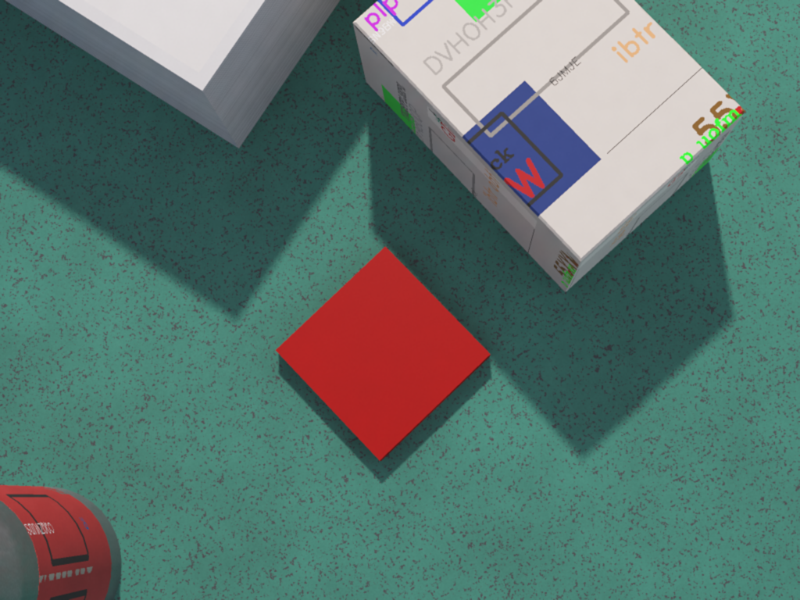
I want to know how far the tile at [383, 353] is from the camera. A rough figure will do.
Answer:
From the viewpoint of this photo, the tile at [383, 353] is 500 mm away.
What distance is there between the tile at [383, 353] and the spot at [416, 431]? A rough figure will do.
Answer:
A straight line from the tile at [383, 353] to the spot at [416, 431] would be 33 mm long.
Estimate depth: the spot at [602, 26]. A rough figure will do.
Answer:
The spot at [602, 26] sits 455 mm from the camera.
How far back from the lens is the box at [549, 112]? A rough figure will do.
Answer:
The z-distance from the camera to the box at [549, 112] is 451 mm.
What's the camera's distance to the spot at [324, 366]? A rough figure will do.
Answer:
The spot at [324, 366] appears at a camera distance of 501 mm.
Can you tell how far the spot at [108, 6] is from the camera? A rough figure will do.
Answer:
The spot at [108, 6] has a depth from the camera of 533 mm.
